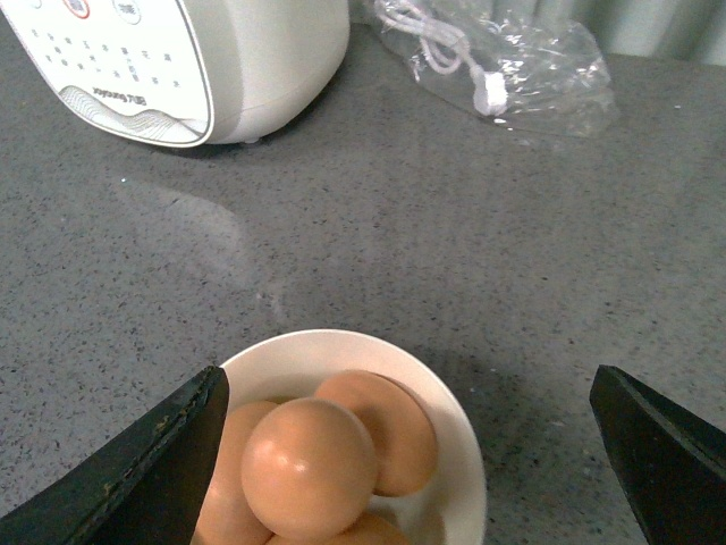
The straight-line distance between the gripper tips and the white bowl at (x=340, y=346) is nine centimetres.
